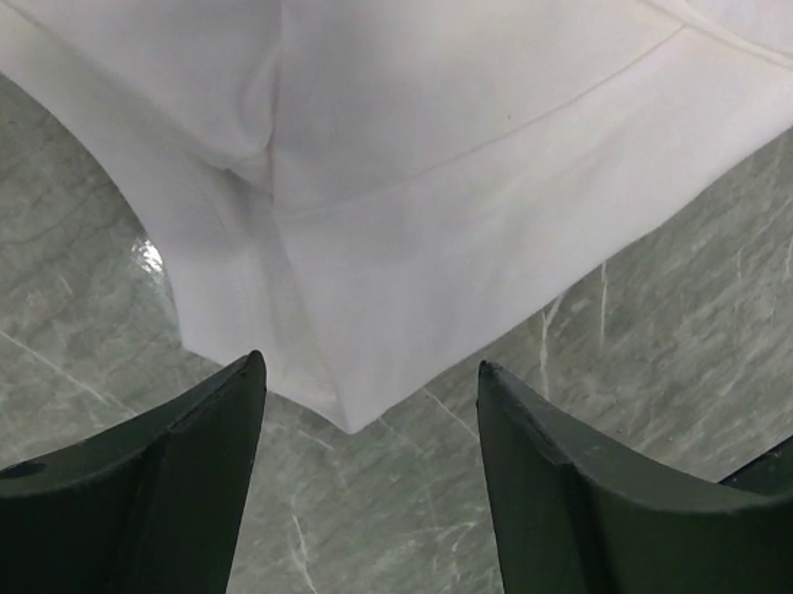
Q: How much further along its pointing direction must the tool tip go to reach the level of the white cloth at (486, 120) (cm)?
A: The fingertips would draw level with the white cloth at (486, 120) after a forward move of 7.6 centimeters.
Q: The white cloth at (486, 120) - right of the hand or not? Answer yes or no.
A: Yes
